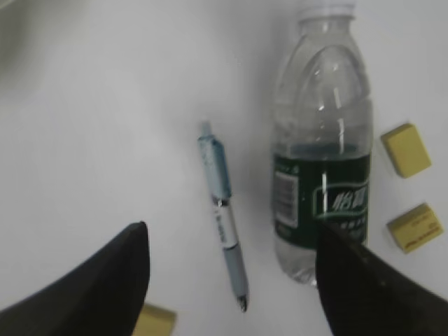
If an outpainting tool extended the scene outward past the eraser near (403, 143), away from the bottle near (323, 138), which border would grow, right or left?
right
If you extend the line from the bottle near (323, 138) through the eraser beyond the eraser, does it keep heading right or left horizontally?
right
